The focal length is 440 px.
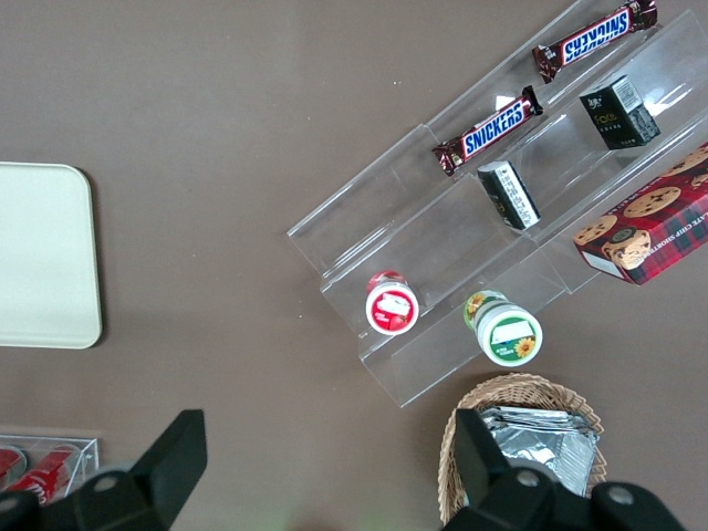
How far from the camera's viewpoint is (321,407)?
64.5 centimetres

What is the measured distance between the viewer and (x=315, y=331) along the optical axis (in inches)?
24.50

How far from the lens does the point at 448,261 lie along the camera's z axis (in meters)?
0.602

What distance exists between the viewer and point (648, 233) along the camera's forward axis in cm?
35.8

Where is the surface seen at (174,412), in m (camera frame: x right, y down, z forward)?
(-0.277, 0.222, 0.654)

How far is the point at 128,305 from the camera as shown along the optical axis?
616 millimetres

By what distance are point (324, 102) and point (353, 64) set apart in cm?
5.8

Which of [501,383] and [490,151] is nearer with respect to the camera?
[490,151]

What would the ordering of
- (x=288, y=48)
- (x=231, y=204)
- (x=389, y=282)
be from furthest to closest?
(x=231, y=204) > (x=288, y=48) > (x=389, y=282)

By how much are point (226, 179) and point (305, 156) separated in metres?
0.110

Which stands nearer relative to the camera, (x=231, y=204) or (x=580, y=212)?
(x=580, y=212)

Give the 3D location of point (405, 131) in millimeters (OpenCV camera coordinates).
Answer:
(58, -170, 568)

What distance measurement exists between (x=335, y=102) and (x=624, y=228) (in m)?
0.361

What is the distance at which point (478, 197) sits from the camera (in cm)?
58.6

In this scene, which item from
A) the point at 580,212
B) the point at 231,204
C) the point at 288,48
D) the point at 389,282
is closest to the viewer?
the point at 389,282

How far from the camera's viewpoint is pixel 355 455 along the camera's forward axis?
2.162ft

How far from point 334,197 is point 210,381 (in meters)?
0.322

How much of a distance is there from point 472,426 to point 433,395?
542mm

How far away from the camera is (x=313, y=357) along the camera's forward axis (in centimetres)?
63.0

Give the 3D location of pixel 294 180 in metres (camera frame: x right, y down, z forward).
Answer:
(-0.087, -0.108, 0.581)

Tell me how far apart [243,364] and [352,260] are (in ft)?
0.728

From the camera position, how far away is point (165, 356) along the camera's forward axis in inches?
24.88

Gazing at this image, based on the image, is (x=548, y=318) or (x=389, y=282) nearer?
(x=389, y=282)
